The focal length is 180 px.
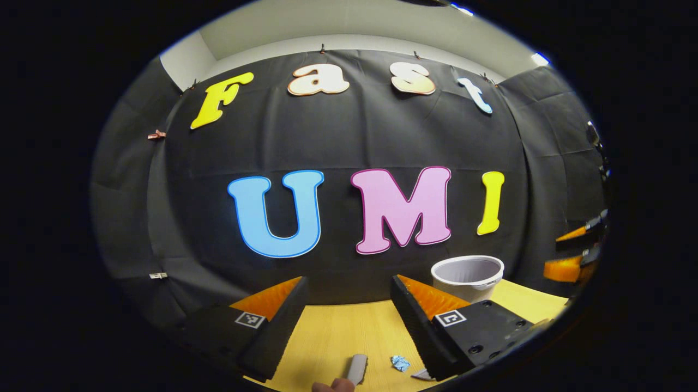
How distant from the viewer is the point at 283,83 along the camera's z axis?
0.535 meters

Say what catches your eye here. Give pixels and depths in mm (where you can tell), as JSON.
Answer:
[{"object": "crumpled blue scrap", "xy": [399, 362]}, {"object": "desktop", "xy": [338, 332]}, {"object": "grey handle", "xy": [357, 369]}, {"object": "bin", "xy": [469, 278], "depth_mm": 432}]

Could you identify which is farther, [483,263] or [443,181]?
[443,181]

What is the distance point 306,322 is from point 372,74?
1.200 m

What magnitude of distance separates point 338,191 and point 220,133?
55.6 cm

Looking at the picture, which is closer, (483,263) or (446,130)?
(483,263)

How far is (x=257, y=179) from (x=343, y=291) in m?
0.563

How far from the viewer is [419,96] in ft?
1.901

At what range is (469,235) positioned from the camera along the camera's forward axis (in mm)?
593

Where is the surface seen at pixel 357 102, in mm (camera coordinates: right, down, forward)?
(36, -418, 566)

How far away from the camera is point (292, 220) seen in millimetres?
549

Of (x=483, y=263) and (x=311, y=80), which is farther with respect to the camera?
(x=311, y=80)

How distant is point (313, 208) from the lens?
1.802 feet

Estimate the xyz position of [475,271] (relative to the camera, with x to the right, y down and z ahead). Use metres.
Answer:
(0.425, 0.274, 0.420)

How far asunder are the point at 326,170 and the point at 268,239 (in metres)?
0.332

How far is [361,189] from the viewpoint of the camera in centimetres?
56.3

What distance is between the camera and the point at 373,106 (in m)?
0.571

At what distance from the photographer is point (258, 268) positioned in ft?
1.785
